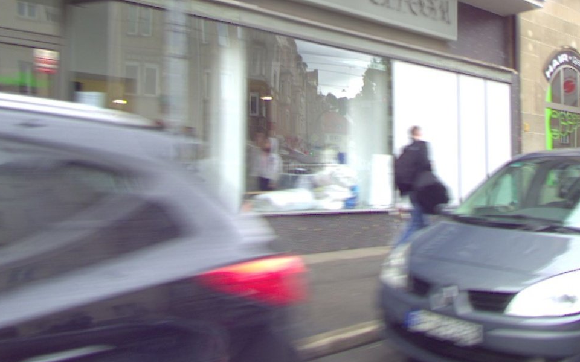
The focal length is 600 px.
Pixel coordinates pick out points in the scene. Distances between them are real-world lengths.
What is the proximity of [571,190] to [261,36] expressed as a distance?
535 centimetres

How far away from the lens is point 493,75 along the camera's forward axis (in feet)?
37.1

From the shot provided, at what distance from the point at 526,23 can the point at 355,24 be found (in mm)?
4970

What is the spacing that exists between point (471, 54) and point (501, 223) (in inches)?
302

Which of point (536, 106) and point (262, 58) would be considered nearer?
point (262, 58)

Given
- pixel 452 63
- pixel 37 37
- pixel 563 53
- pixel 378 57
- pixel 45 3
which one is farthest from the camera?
pixel 563 53

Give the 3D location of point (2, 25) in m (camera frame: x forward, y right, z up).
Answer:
(6.29, -3.03, 1.59)

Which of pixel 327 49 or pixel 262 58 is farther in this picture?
pixel 262 58

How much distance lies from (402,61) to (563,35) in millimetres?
5868

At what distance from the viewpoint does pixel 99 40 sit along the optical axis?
28.3 feet

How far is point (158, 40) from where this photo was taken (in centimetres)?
922

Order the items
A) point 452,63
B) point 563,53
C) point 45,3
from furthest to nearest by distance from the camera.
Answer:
point 563,53 → point 452,63 → point 45,3

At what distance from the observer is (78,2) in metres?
6.74

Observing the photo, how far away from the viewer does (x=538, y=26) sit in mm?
12563

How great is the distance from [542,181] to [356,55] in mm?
4677

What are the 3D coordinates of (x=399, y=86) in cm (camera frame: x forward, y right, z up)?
(960, 177, 147)

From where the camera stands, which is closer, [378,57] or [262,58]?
[378,57]

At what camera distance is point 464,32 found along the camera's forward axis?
36.8 ft

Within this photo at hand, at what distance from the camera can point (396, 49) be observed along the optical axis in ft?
31.4

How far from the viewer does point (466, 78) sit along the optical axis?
1083 cm

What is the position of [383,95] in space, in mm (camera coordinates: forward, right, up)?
(9715, 1543, 1348)

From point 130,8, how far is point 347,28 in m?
3.11

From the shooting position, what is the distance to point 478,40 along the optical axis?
11.5m
